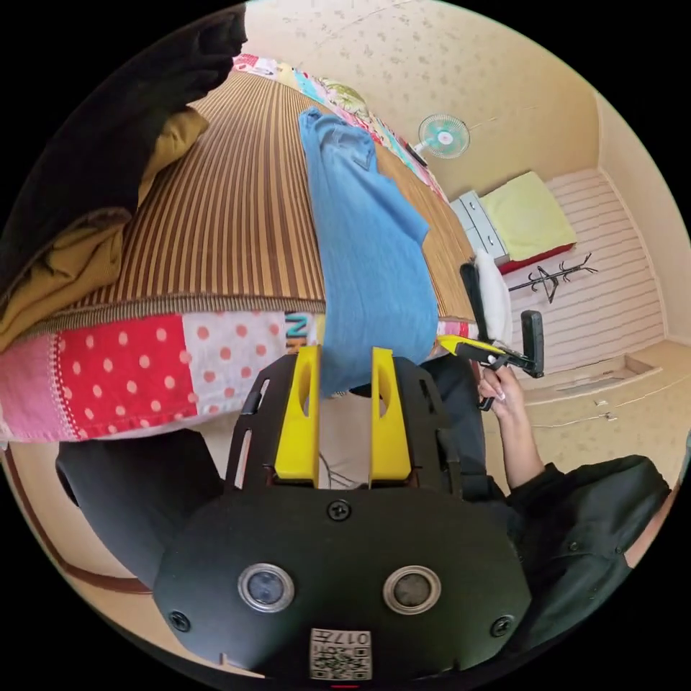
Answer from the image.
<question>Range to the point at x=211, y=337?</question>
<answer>around 226 mm</answer>
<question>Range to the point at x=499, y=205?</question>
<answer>around 2371 mm</answer>
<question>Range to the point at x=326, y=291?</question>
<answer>around 344 mm</answer>
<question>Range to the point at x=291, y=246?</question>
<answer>around 325 mm</answer>
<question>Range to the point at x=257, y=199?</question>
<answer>around 294 mm</answer>
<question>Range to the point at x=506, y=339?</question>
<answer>around 1023 mm</answer>
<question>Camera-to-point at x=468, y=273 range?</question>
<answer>around 1067 mm</answer>
